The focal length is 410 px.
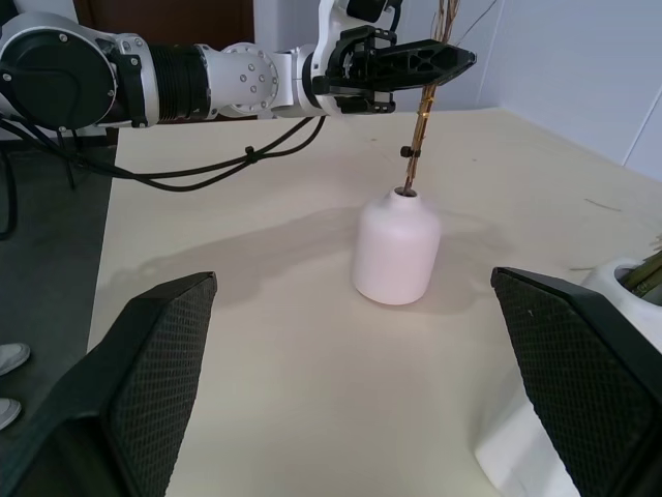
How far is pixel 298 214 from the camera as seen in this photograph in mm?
483

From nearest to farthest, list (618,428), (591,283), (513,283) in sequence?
1. (618,428)
2. (513,283)
3. (591,283)

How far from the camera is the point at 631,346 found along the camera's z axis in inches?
2.50

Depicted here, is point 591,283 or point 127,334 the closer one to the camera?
point 127,334

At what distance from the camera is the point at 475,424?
0.927 ft

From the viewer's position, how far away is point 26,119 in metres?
0.258

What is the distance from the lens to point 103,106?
0.273 metres

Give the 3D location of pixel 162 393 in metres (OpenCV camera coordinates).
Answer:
(-0.028, 0.025, 0.069)

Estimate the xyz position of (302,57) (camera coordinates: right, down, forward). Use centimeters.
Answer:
(-1.9, -16.2, 34.2)

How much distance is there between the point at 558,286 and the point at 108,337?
84 millimetres

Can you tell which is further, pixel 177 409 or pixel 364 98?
pixel 364 98

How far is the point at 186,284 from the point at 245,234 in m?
0.361

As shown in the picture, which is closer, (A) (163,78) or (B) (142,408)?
(B) (142,408)

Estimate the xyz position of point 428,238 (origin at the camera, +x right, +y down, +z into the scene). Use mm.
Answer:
(85, -8, 333)

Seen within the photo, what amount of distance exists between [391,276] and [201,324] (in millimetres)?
265

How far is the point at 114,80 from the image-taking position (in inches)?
10.66

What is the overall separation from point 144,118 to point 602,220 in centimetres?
56.7

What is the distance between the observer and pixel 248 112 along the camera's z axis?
1.154 ft

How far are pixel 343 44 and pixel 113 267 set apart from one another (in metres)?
0.288

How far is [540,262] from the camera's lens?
44.8 centimetres

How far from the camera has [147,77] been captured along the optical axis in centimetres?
28.8

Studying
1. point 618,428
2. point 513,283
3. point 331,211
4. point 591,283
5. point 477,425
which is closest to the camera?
point 618,428
